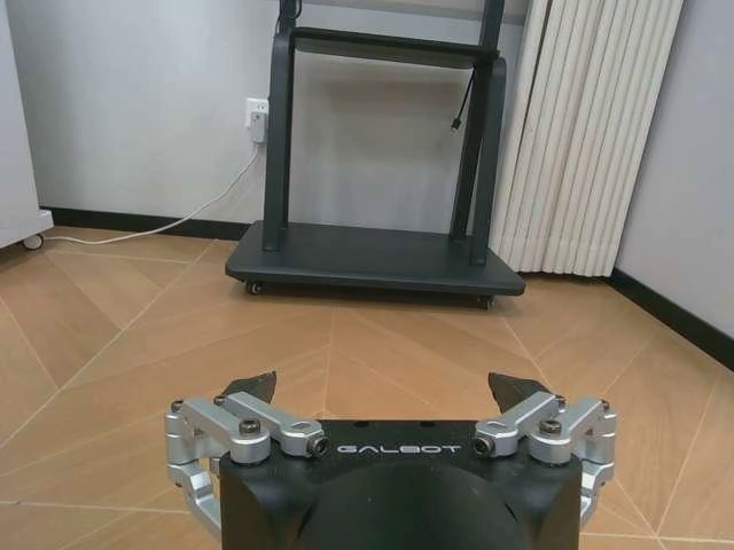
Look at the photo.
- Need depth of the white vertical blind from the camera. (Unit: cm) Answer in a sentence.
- I'd estimate 114.8 cm.
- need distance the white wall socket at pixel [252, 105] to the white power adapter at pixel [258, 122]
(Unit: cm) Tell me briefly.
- About 5.7 cm.
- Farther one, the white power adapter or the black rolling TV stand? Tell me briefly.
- Looks like the white power adapter.
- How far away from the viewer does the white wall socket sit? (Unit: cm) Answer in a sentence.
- The camera is 129.8 cm from the white wall socket.
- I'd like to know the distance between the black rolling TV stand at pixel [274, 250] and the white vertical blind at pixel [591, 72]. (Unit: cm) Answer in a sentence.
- They're about 92.9 cm apart.
